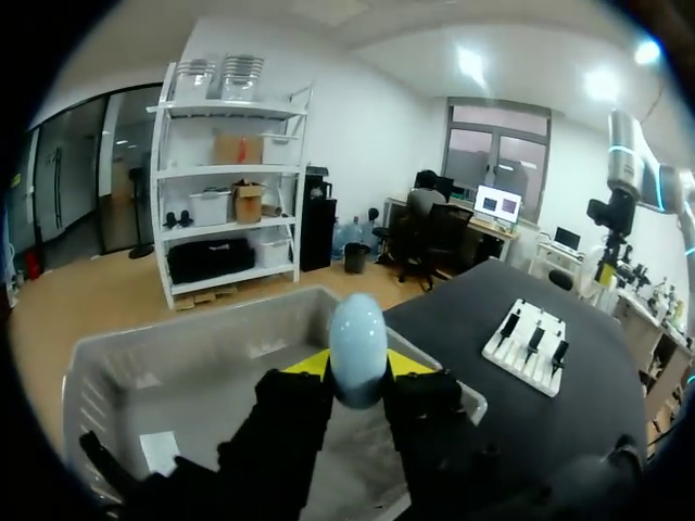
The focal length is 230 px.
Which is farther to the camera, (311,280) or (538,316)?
(311,280)

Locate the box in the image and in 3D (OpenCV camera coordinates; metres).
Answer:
(186, 364), at (-0.185, 0.107, 0.178)

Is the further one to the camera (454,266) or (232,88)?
(454,266)

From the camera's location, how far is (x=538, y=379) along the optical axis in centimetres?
23.3

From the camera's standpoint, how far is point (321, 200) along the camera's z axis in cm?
197.5

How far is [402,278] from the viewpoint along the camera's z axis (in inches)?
87.39

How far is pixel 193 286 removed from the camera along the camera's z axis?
4.588 ft

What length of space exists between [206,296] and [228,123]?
1418 mm

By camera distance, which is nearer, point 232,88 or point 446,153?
point 232,88

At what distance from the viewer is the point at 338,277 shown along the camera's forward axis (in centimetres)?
217.1

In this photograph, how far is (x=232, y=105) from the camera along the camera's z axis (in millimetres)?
1116

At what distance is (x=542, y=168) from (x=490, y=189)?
35.72 inches

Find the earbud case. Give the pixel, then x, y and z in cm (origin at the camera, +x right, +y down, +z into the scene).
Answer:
(359, 334), at (0.1, 3.0, 9.5)

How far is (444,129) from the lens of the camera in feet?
9.353

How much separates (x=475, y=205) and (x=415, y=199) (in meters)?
0.957

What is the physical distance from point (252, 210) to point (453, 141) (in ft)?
9.945

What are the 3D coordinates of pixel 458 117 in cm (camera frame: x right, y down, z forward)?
(153.8, -224.3, 269.5)

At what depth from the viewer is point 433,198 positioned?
1951 millimetres

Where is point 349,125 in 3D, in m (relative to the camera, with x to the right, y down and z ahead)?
(-0.092, -1.513, 2.141)
